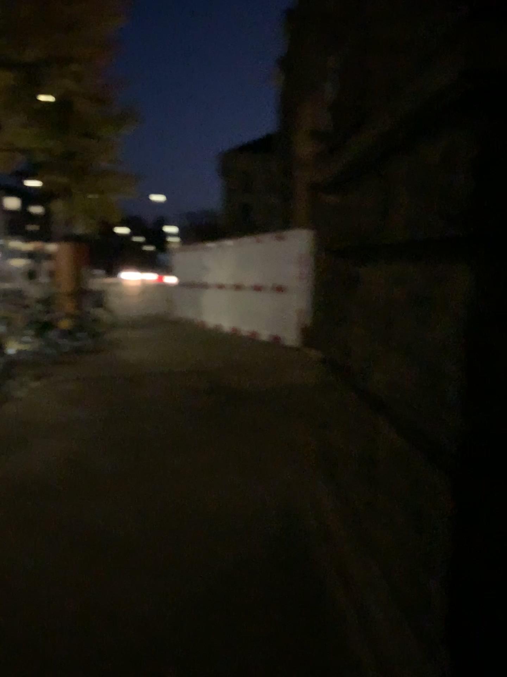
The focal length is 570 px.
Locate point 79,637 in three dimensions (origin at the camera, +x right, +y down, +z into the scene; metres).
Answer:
(-0.63, 1.12, 2.09)

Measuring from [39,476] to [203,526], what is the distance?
138 centimetres

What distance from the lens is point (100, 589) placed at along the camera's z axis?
2.40m

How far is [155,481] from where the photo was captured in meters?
3.66

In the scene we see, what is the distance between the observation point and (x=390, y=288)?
189 cm

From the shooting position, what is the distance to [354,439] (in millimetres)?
2385

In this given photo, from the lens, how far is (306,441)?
453 centimetres

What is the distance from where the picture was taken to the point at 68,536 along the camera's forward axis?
2.89 meters

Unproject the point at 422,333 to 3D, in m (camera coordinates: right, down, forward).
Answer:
(0.47, 0.01, 1.56)

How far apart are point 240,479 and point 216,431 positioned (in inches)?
46.5

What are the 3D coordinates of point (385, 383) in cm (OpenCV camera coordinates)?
(44, 17, 190)

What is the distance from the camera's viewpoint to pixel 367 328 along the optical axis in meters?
2.16

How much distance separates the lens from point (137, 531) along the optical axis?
2.94 m

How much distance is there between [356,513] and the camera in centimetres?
233
